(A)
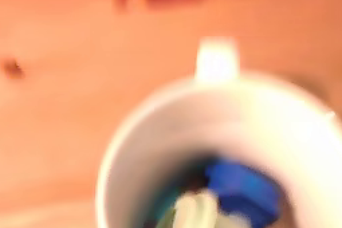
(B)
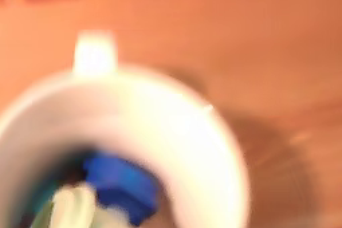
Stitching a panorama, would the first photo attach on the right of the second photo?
No
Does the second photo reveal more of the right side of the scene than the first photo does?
Yes
